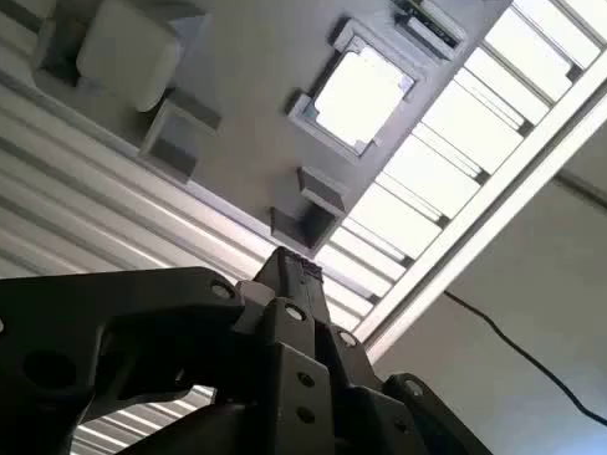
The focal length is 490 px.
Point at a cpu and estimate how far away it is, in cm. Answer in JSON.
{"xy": [360, 96], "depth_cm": 29.1}
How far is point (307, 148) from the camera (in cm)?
32.2
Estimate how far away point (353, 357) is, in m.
0.116
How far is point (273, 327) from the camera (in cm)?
10.5
